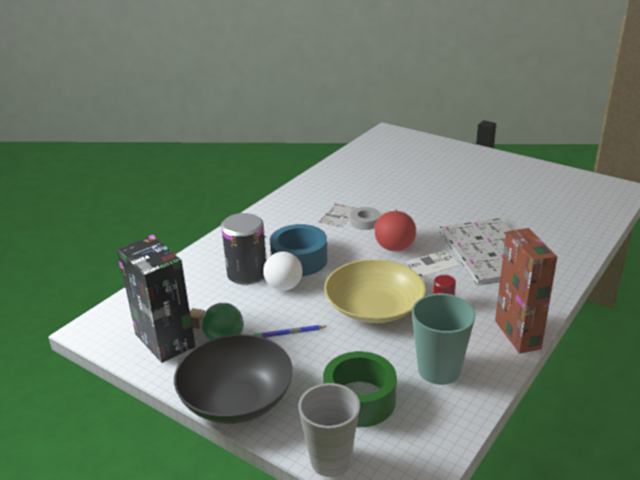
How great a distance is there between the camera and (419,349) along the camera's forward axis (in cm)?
103.2

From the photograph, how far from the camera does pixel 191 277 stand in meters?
1.304

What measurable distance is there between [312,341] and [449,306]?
0.227 meters

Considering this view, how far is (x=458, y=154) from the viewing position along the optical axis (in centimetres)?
170.5

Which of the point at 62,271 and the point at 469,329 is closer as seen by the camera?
the point at 469,329

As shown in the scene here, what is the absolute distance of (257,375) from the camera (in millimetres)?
1069

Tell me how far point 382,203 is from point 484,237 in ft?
0.804

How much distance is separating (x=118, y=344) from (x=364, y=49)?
9.497 feet

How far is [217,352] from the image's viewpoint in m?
1.079

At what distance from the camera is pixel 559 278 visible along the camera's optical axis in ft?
4.156

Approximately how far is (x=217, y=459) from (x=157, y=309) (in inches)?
47.87

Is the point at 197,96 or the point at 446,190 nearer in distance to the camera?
the point at 446,190

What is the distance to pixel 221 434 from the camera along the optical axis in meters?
0.984

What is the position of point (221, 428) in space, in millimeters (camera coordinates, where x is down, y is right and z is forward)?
(259, -135, 991)

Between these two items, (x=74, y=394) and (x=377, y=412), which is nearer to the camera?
(x=377, y=412)

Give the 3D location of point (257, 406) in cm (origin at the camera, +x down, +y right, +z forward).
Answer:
(23.5, -8.8, 101.8)

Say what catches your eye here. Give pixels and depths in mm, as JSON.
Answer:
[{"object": "ball", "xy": [283, 271], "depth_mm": 1219}]

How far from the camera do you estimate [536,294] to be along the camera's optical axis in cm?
104.6
